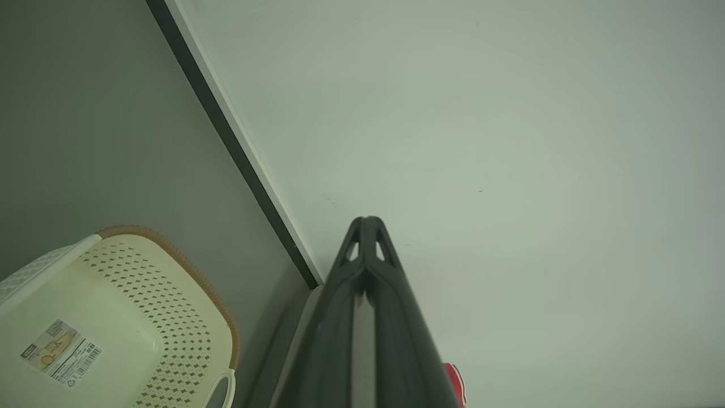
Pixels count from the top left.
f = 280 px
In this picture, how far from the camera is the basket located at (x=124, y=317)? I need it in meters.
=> 0.402
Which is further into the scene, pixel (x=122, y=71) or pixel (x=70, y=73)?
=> pixel (x=122, y=71)
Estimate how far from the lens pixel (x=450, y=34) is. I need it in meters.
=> 0.490
